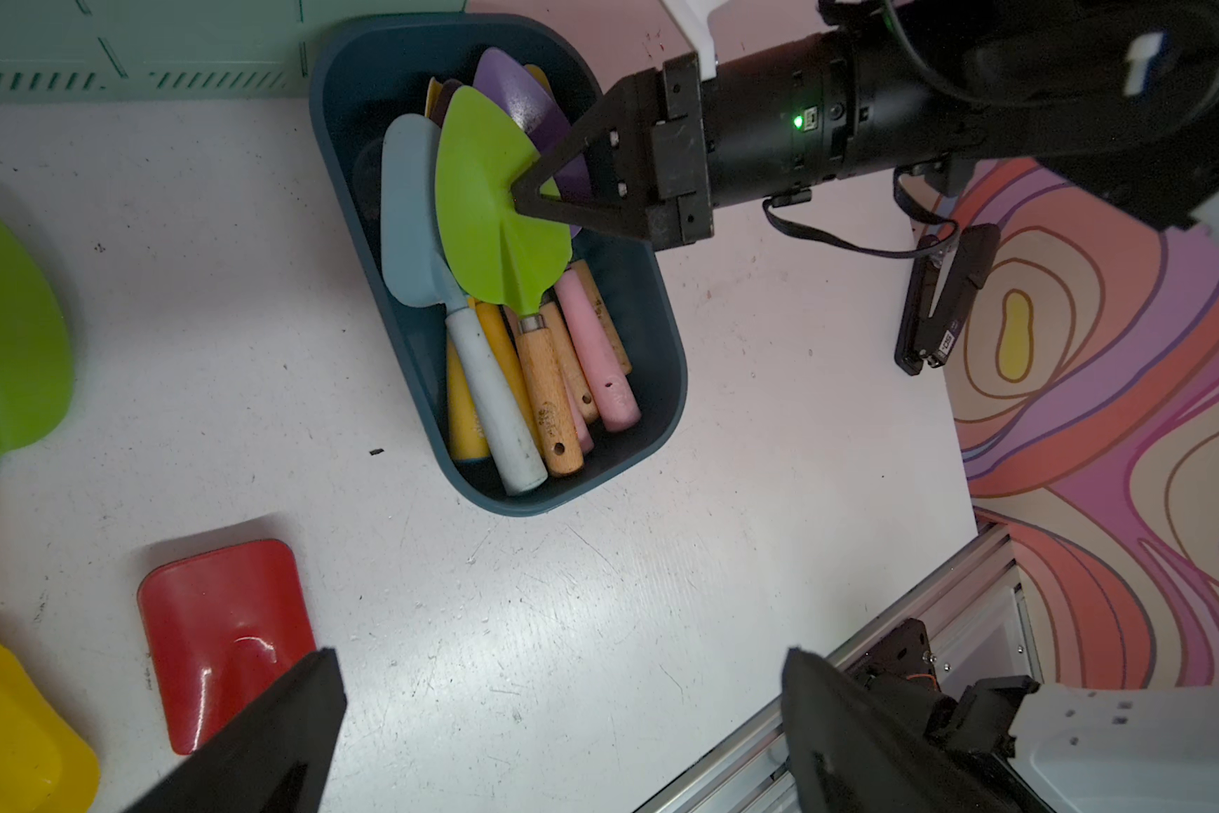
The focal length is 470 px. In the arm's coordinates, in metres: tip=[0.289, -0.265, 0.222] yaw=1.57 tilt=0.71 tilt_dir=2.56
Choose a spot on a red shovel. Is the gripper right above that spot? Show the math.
Red shovel: at (221, 603)
Going straight down, the gripper lands at: (410, 541)
Gap right in the image ≈ -0.091 m
Gap up in the image ≈ -0.021 m
Image right, in the arm's axes = (cos(yaw), sin(yaw)) = (cos(1.57), sin(1.57)) = (0.001, 1.000)
Image up, in the arm's axes = (-sin(yaw), cos(yaw)) = (-1.000, 0.001)
Move = gap right × image right + gap up × image up = -0.091 × (0.001, 1.000) + (-0.021) × (-1.000, 0.001) = (0.021, -0.091) m
Target = tip + move = (0.289, -0.265) + (0.021, -0.091) = (0.310, -0.356) m
Length of the move = √(0.021² + (-0.091)²) = 0.093 m
Lined up (within 0.02 m)? 0.093 ≥ 0.02, so no
